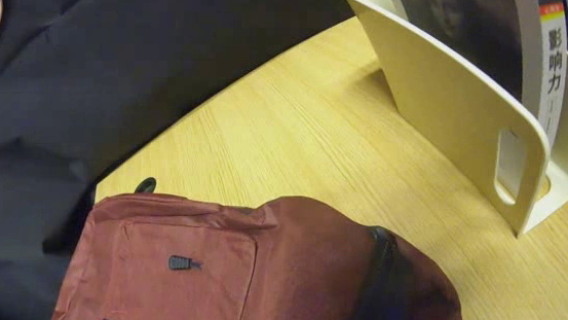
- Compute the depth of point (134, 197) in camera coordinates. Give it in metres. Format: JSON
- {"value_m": 0.334}
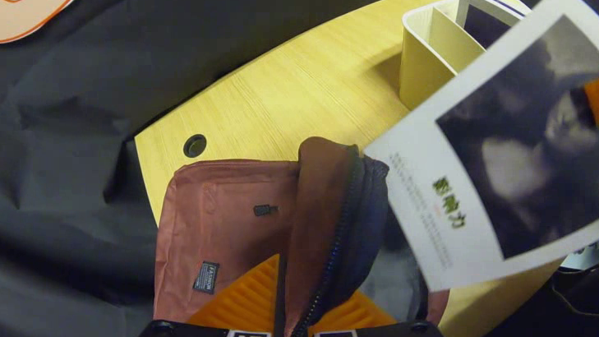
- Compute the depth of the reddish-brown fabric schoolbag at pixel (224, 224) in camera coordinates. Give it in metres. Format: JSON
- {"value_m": 0.336}
